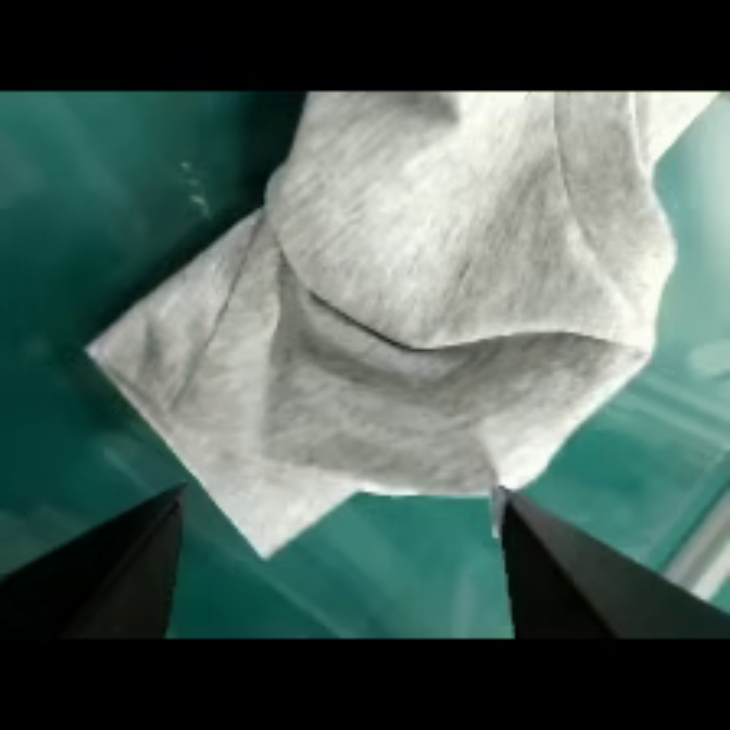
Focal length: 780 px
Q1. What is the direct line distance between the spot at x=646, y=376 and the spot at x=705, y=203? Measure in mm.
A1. 53 mm

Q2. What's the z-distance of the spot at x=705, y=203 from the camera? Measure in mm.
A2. 218 mm

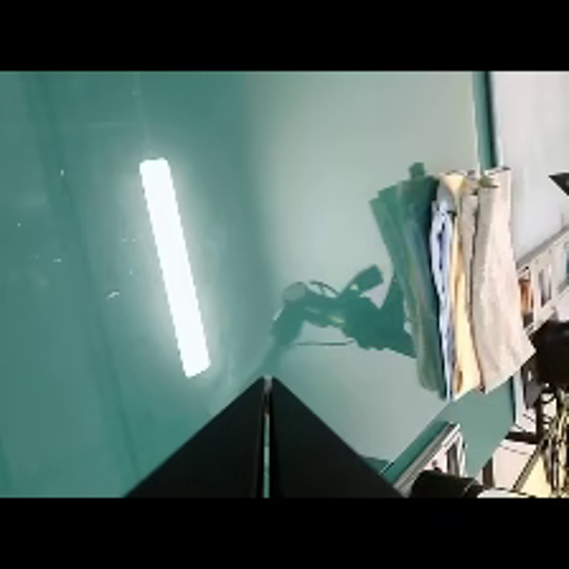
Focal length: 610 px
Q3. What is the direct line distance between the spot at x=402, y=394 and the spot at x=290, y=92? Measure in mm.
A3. 400 mm

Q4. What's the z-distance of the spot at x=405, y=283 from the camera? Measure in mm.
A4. 771 mm

